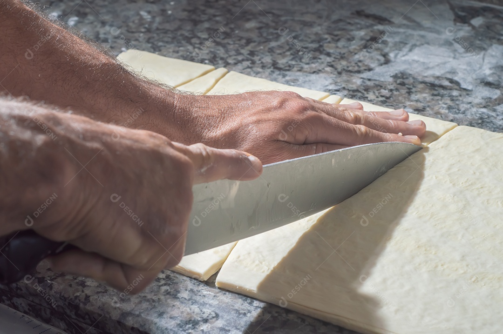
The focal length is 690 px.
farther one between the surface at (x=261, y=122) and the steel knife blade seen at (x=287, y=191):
The surface at (x=261, y=122)
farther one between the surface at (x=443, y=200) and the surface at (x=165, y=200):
The surface at (x=443, y=200)
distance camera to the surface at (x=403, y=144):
21 in
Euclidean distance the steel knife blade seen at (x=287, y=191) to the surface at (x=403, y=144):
5 in
